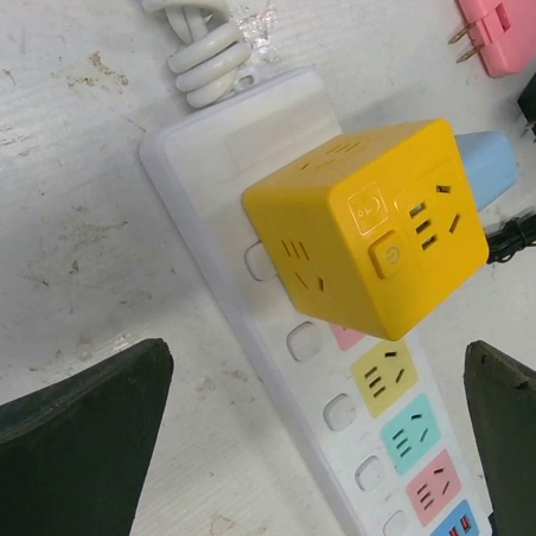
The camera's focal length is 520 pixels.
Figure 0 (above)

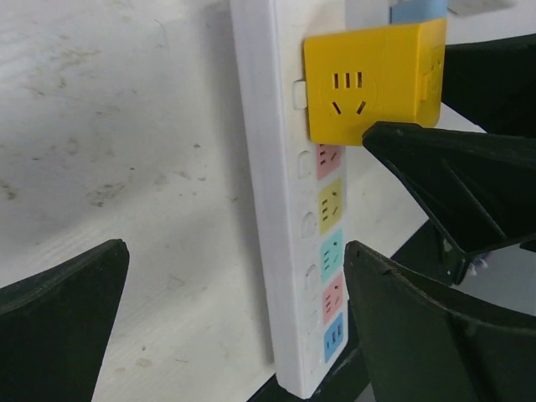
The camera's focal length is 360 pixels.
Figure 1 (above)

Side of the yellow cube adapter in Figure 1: right.
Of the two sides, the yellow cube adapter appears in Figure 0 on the right.
